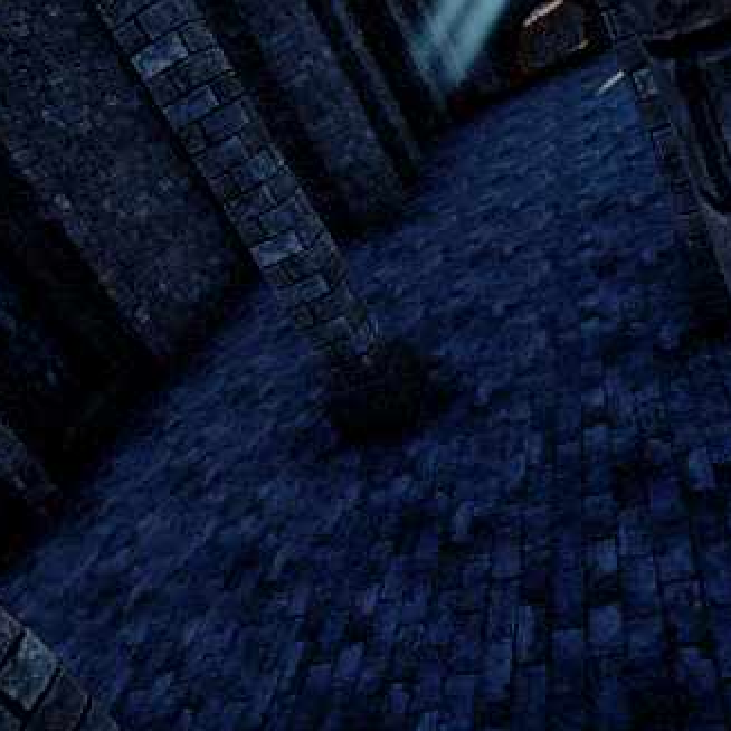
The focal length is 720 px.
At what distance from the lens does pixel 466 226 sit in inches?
391

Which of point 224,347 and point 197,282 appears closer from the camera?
point 224,347

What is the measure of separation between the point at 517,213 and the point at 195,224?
5996 mm

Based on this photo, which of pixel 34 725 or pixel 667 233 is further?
pixel 667 233

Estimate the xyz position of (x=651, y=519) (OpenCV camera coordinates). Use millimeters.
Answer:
(1574, 835, 3998)

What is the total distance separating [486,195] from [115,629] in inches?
306

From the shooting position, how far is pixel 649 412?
4743mm

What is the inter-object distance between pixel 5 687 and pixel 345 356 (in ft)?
12.5

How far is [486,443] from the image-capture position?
5.37 m

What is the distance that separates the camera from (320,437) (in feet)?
22.3

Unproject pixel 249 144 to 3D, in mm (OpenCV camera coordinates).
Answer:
(-872, -1670, 5261)

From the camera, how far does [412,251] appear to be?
10.2 m

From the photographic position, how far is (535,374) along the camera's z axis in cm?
583

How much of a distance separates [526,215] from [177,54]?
17.6 ft

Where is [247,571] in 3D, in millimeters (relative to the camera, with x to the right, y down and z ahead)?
(-901, 1544, 5554)

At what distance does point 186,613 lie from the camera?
5.49m

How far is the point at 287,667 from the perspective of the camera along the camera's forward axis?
4.48 metres

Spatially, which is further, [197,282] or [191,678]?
[197,282]

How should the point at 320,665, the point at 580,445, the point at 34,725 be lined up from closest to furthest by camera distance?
the point at 34,725 → the point at 320,665 → the point at 580,445

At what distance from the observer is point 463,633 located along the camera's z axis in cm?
401

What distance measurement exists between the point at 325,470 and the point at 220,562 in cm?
112

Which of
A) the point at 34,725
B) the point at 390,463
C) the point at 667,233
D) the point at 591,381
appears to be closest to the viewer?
the point at 34,725

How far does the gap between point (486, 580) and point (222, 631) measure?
198cm
